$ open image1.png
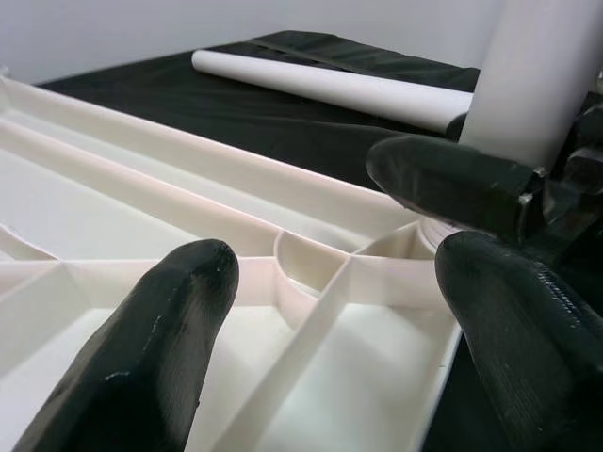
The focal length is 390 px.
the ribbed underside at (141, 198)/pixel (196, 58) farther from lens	pixel (196, 58)
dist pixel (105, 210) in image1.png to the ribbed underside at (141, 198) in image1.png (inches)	1
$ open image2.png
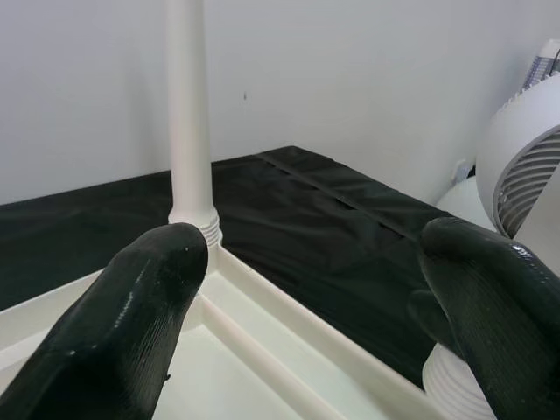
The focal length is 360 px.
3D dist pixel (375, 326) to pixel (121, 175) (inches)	14
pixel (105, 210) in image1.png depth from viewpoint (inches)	9
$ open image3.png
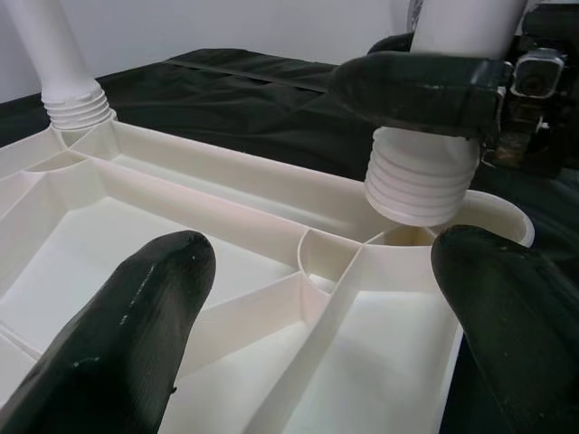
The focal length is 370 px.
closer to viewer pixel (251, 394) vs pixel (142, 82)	pixel (251, 394)
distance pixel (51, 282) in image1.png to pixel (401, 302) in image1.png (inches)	6
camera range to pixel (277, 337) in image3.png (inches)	7
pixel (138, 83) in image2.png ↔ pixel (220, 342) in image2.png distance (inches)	13
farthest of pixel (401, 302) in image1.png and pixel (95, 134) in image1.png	pixel (95, 134) in image1.png
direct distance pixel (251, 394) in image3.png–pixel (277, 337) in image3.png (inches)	1
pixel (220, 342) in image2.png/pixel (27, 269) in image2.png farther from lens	pixel (27, 269) in image2.png
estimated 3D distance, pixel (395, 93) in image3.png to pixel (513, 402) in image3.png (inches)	4
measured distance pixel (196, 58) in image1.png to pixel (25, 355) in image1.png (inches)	18
